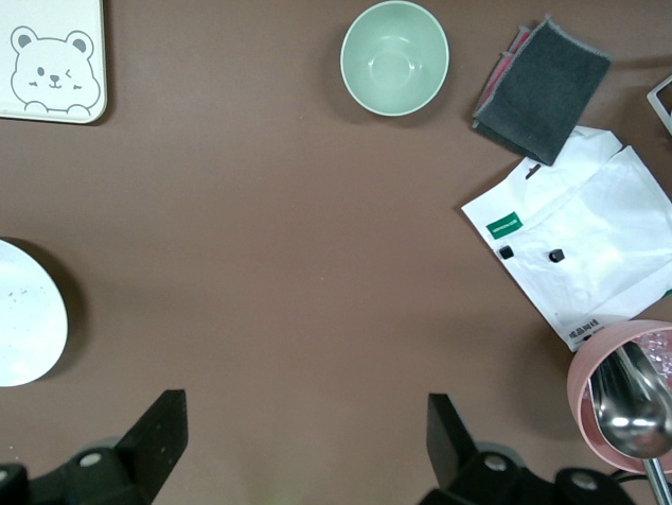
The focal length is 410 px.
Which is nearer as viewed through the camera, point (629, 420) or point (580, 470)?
point (580, 470)

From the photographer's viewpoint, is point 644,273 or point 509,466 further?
point 644,273

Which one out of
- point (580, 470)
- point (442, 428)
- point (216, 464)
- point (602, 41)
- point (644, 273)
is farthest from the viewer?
point (216, 464)

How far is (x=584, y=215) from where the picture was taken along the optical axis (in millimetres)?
534

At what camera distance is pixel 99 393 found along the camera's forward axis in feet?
2.05

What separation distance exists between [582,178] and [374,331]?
1.115 ft

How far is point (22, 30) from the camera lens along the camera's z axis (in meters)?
0.51

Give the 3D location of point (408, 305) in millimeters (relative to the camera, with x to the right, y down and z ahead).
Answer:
(101, 73, 574)

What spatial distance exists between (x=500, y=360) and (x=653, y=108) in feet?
1.24

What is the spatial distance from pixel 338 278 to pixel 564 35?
0.41m

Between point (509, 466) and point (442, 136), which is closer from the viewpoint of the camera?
point (509, 466)

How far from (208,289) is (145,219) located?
12.8cm

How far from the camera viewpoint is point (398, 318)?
0.58 meters

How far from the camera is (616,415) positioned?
1.698 ft

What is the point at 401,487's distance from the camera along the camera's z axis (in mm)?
640

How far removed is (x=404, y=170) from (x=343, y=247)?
130mm

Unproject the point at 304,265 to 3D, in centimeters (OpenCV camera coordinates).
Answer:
(-4.3, 1.8, 56.8)

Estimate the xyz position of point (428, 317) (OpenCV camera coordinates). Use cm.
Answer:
(13.0, 9.2, 57.7)

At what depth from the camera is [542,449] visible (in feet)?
2.02

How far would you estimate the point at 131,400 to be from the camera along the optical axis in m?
0.62

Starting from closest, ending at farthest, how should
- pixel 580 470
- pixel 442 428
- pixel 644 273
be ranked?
pixel 580 470, pixel 442 428, pixel 644 273

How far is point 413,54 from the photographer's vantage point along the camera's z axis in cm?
48.8

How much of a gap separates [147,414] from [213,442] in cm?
57.8
